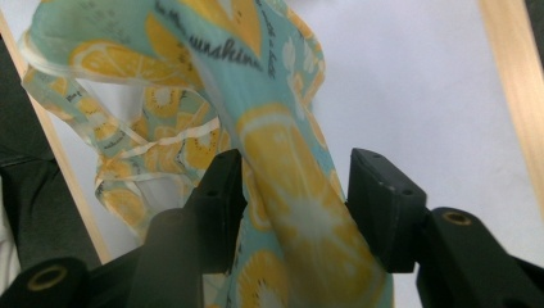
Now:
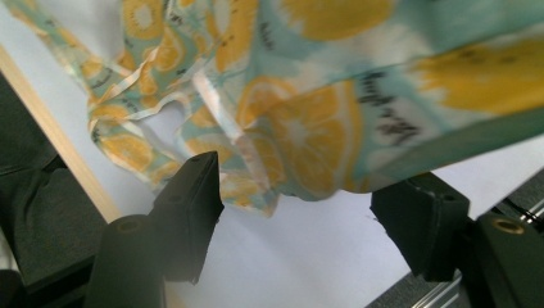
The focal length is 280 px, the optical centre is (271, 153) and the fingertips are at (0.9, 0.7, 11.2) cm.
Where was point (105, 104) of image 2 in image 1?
[114, 164]
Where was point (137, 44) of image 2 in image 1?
[153, 118]
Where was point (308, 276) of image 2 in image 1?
out of view
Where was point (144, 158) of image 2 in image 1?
[138, 215]
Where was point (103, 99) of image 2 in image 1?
[112, 160]
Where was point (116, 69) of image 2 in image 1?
[129, 134]
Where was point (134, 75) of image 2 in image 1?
[143, 147]
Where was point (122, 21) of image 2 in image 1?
[143, 95]
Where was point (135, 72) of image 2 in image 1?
[144, 146]
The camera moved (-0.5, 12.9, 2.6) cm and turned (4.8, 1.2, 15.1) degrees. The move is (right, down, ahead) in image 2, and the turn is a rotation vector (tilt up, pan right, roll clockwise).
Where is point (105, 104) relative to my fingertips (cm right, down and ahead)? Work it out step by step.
Match in image 1: (114, 164)
Lens distortion: small
Corrected for the turn = (114, 164) rotated by (-4.8, -1.2, -15.1) degrees = (116, 230)
Disparity in y = 230 - 104 = 126 px
Pixels from centre = 230 - 153 = 77 px
Depth = (focal length · move down - pixels from centre · move ahead) / disparity = (280 · 12.9 - 77 · 2.6) / 126 = (3612 - 200.2) / 126 = 3411.8 / 126 = 27.1 cm
Right of the camera = (x - centre x) · depth / focal length = (105 - 271) · 27.1 / 280 = -16.1 cm
Down from the camera = (y - centre y) · depth / focal length = (104 - 153) · 27.1 / 280 = -4.7 cm
Offset = (right, down, depth) - fingertips = (-16.1, -4.7, 27.1) - (0.9, 0.7, 11.2) = (-17.0, -5.4, 15.9) cm
Between the fingers? no
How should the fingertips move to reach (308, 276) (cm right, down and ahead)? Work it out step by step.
Match in image 1: out of view, so can't triangulate
Depth ≈ 29.0 cm
Right of the camera = (x - centre x) · depth / focal length = (308 - 271) · 29.0 / 280 = 3.8 cm
Down from the camera = (y - centre y) · depth / focal length = (276 - 153) · 29.0 / 280 = 12.7 cm
Offset = (right, down, depth) - fingertips = (3.8, 12.7, 29.0) - (0.9, 0.7, 11.2) = (2.9, 12.0, 17.8) cm
Between the fingers? no
